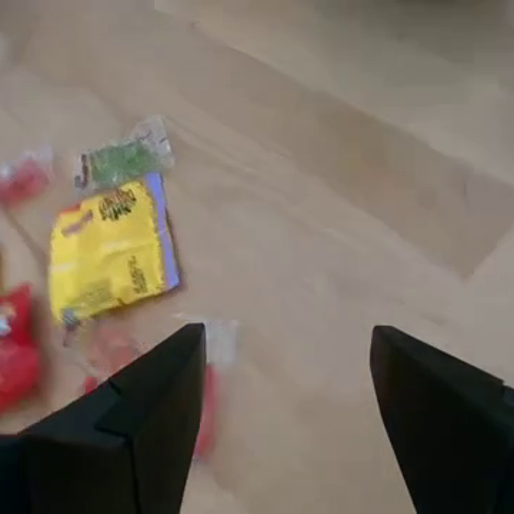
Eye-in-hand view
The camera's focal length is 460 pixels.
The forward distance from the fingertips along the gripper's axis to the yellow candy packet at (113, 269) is 5.7 inches.
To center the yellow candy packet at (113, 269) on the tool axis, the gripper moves 3.4 inches left and 1.6 inches down.
